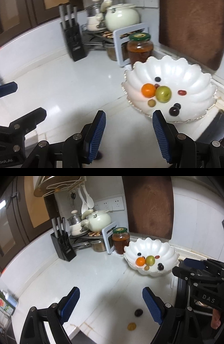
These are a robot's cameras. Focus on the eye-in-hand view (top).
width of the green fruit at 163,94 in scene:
5 cm
